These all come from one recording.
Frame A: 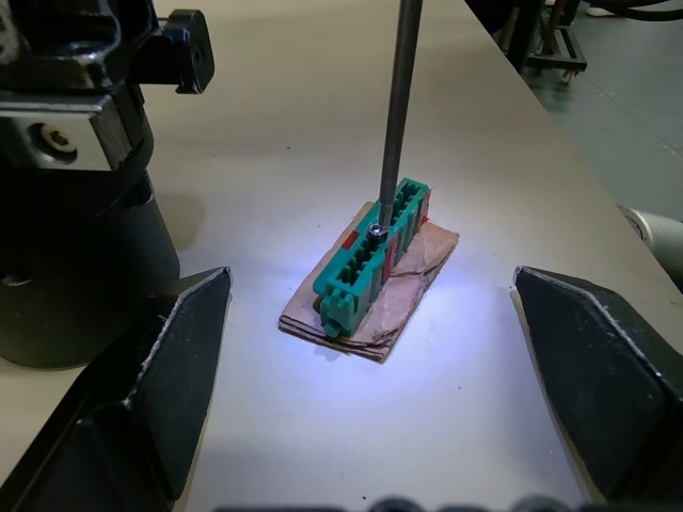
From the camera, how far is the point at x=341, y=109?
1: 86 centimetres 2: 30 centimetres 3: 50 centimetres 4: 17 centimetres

4

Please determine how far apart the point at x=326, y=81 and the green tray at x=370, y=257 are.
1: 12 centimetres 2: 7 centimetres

1

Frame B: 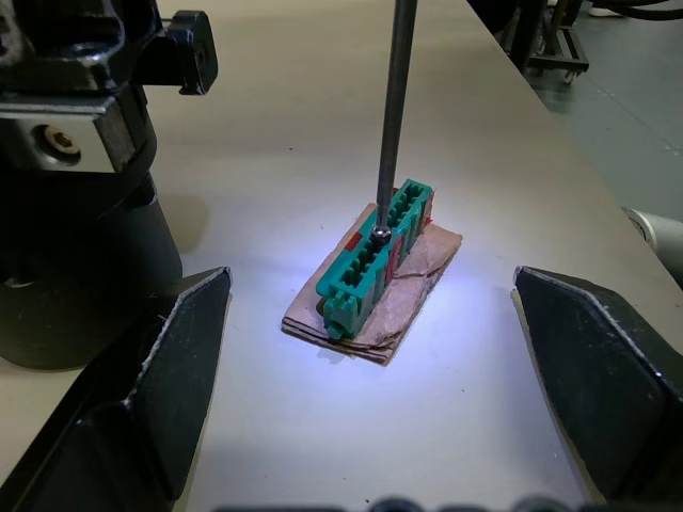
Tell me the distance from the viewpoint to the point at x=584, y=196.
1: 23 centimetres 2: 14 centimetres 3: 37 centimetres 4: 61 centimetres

2

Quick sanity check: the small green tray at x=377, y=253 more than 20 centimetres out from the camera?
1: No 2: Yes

1

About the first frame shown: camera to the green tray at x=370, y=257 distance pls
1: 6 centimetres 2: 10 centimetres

2

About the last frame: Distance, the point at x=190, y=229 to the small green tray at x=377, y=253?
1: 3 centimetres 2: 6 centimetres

2

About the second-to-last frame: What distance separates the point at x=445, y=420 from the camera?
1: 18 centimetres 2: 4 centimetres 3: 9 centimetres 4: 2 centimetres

3

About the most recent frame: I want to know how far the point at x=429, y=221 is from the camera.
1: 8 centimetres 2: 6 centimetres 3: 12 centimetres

3

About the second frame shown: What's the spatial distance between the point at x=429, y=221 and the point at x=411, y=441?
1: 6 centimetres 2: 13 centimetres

1

